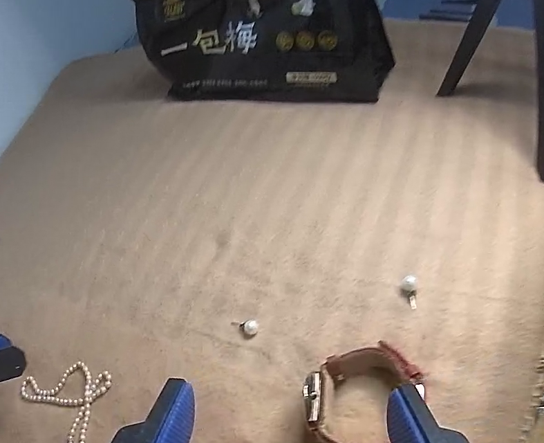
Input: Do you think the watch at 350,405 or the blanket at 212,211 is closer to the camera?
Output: It looks like the watch is nearer.
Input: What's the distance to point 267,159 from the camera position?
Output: I'd say 33.7 centimeters.
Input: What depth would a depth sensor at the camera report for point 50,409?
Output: Maybe 24.8 centimeters.
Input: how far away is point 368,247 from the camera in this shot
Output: Around 25.6 centimeters.
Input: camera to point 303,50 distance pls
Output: I'd estimate 34.3 centimeters.
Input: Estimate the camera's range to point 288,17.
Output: Roughly 33.2 centimeters from the viewpoint.
